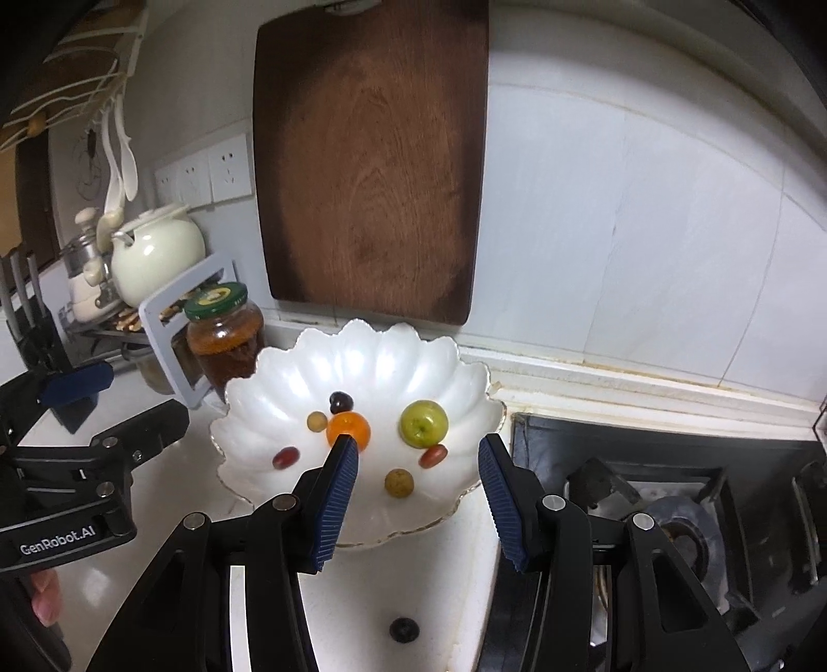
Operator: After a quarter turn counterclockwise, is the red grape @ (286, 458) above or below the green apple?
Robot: Below
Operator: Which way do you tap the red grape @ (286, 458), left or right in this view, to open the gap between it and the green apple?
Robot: Left
